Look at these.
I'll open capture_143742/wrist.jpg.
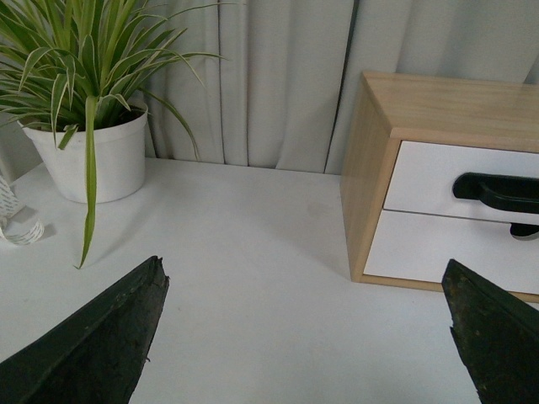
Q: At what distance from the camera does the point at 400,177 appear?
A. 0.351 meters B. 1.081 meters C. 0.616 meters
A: A. 0.351 meters
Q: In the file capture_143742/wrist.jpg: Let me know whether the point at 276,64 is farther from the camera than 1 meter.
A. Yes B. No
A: B. No
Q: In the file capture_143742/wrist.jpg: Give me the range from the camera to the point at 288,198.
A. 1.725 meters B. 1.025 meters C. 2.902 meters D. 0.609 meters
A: D. 0.609 meters
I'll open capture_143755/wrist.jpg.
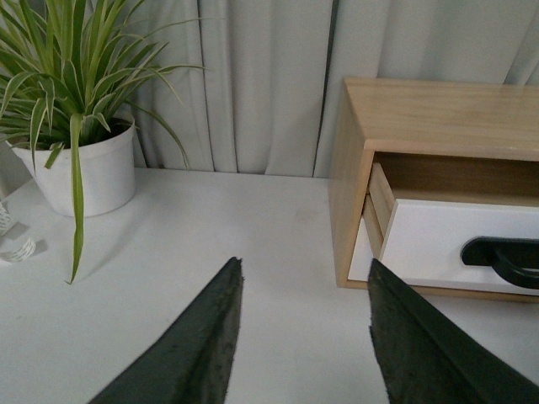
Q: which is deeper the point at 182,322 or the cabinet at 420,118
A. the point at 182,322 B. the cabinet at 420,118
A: B. the cabinet at 420,118
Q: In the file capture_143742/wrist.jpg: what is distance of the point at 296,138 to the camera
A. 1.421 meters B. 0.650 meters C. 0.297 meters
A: B. 0.650 meters
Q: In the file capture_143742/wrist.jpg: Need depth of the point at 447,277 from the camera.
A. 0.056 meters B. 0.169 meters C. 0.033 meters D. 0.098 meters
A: D. 0.098 meters
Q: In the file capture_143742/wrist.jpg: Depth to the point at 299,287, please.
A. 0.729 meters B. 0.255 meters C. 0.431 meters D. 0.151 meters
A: C. 0.431 meters
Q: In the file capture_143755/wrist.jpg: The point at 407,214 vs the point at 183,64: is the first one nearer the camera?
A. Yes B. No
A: A. Yes
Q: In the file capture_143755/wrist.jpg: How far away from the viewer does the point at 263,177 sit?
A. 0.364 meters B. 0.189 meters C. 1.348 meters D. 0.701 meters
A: D. 0.701 meters
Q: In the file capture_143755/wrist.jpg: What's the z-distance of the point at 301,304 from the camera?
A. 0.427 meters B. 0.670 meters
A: A. 0.427 meters
